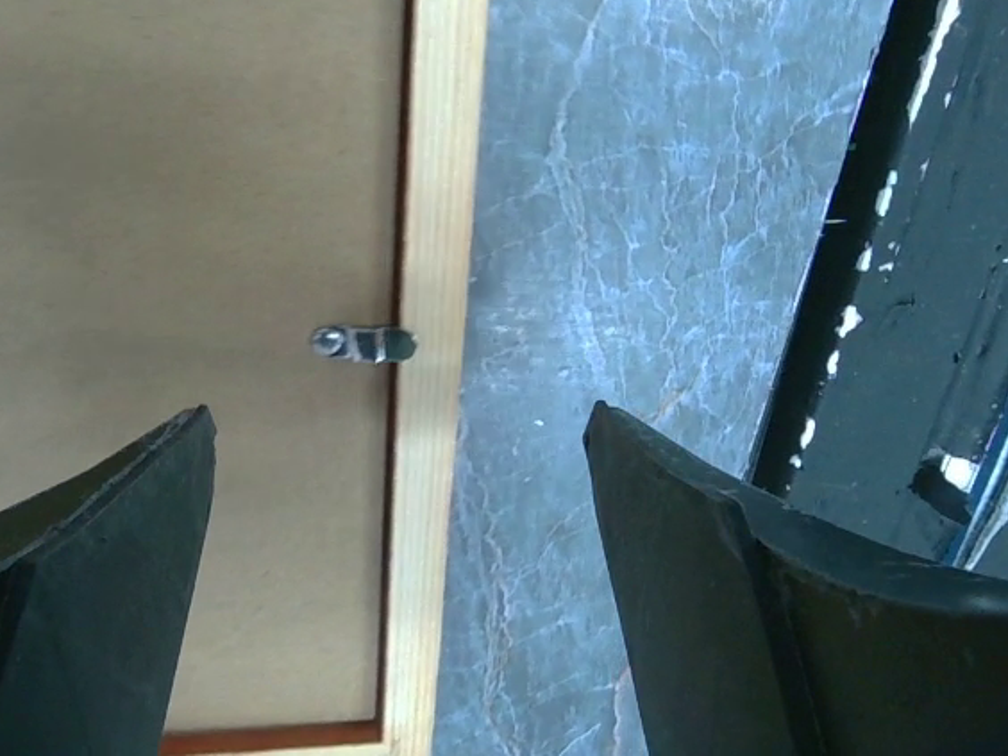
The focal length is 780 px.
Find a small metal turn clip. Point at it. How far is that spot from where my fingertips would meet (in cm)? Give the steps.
Where the fingertips would meet: at (402, 426), depth ≈ 14.9 cm
Small metal turn clip: at (340, 340), depth ≈ 17.3 cm
Forward = object depth − fingertip depth = 17.3 − 14.9 = 2.4 cm
Right of the fingertips ≈ -1.4 cm
Down from the fingertips ≈ -1.6 cm
Total distance = √(forward² + right² + down²) = √(2.4² + (-1.4)² + (-1.6)²) = 3.2 cm
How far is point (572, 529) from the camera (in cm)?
21.5
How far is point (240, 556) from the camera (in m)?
0.190
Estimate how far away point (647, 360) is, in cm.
20.0
